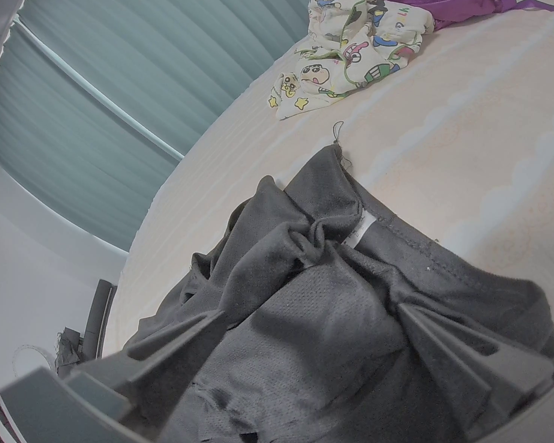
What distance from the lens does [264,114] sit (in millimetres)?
388

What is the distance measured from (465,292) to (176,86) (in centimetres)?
172.6

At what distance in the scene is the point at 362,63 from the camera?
0.520 ft

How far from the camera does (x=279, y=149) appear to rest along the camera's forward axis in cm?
24.4

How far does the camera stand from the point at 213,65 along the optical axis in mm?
1129

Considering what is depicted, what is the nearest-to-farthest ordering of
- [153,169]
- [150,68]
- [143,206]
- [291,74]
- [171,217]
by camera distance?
[291,74] < [171,217] < [150,68] < [153,169] < [143,206]

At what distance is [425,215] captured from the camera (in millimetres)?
87

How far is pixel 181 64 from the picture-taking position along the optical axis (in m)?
1.081

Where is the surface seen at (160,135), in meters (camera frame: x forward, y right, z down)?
(1.404, -0.966, -0.682)

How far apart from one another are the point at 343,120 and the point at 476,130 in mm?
128

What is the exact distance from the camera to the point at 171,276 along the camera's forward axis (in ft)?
1.015

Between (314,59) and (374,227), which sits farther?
(314,59)

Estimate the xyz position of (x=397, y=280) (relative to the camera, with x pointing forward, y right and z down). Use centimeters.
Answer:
(8.2, 5.8, 3.0)

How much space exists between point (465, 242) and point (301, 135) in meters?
0.204

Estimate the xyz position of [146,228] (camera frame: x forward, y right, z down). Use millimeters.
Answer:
(905, -663, 37)

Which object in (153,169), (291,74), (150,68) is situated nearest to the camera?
(291,74)

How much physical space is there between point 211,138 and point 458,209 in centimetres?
88.5

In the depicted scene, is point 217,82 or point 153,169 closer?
point 217,82

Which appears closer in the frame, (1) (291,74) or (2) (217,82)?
(1) (291,74)

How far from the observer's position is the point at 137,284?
50.2 centimetres

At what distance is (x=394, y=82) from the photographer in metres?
0.151

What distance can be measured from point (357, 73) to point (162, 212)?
0.778 m

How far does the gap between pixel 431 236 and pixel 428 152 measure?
2.37 inches
